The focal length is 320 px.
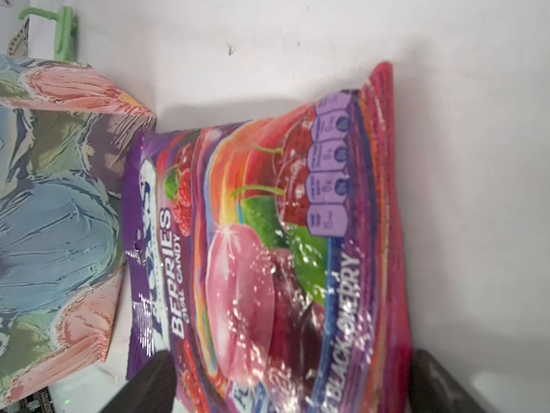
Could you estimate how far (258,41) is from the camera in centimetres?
13.4

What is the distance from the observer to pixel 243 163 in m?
0.104

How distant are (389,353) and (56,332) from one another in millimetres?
223

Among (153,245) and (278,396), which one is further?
(153,245)

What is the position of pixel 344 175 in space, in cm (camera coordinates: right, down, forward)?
(1.7, -0.8, 7.9)

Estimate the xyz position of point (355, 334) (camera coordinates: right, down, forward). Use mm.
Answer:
(20, 29, 80)

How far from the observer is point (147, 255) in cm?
16.1

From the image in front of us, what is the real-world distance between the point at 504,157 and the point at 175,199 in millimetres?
116

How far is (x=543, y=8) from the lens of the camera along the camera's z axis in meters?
0.069

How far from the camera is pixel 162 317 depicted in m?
0.148

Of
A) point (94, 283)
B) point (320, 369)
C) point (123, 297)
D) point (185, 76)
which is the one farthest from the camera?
point (123, 297)

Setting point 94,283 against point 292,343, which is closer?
point 292,343

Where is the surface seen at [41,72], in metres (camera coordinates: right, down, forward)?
(-0.154, -0.083, 0.215)

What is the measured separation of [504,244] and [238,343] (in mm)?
81

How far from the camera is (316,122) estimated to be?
0.284 ft

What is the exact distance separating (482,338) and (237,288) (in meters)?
0.071

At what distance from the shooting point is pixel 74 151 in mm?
180

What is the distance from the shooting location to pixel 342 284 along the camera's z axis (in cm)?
8.1

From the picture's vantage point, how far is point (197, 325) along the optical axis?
0.124 meters

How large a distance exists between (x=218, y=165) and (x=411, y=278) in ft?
0.236

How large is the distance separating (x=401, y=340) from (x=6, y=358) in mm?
227

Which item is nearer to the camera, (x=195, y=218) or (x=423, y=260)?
(x=423, y=260)

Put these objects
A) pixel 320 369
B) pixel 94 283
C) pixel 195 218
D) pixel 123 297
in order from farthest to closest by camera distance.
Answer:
pixel 123 297 → pixel 94 283 → pixel 195 218 → pixel 320 369
